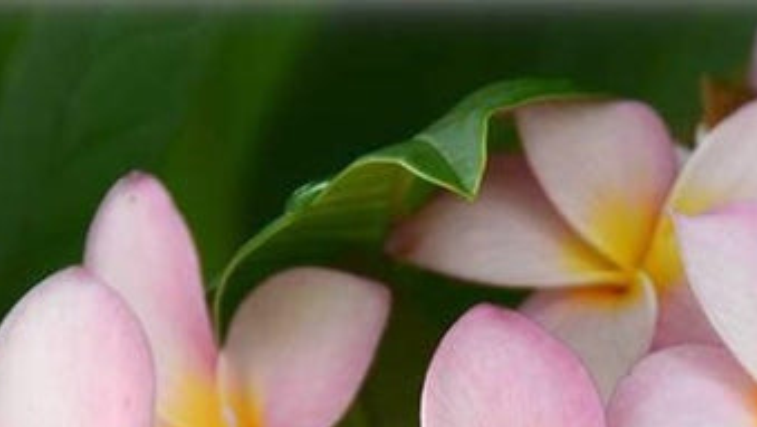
In the comparison between the spot at pixel (173, 392) and the spot at pixel (199, 10), the closer to the camera is the spot at pixel (173, 392).
Along the camera's viewing axis, the green leaf near (382, 186) is 0.55 metres out.
The distance between the camera and the spot at pixel (559, 204) comes out to 0.57 metres.
In the real scene, the green leaf near (382, 186) and the spot at pixel (199, 10) are separated by 0.14 metres, point to point.
The spot at pixel (61, 394) appears at a camera distance of 0.54 metres.
The actual distance between the spot at pixel (559, 204) and the spot at pixel (173, 392) is close to 0.07 metres.
